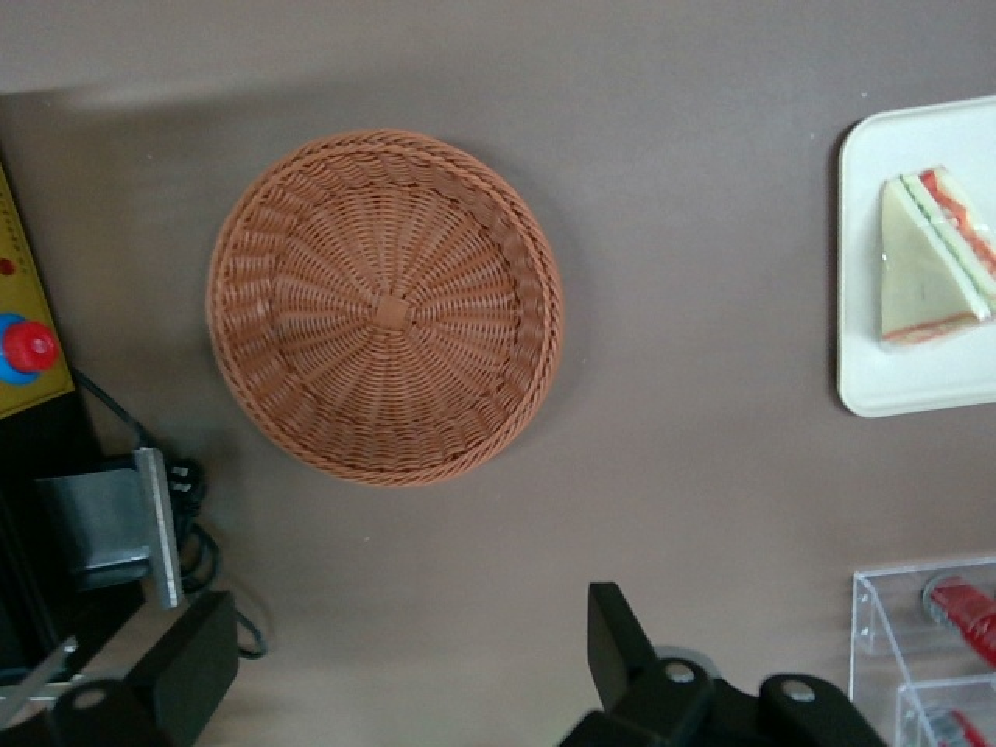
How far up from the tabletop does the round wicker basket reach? 5.7 centimetres.
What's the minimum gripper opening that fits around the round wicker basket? 29.1 centimetres.
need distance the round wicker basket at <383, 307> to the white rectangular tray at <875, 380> 45.7 centimetres.
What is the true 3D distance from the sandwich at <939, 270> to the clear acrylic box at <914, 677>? 44.8 centimetres.
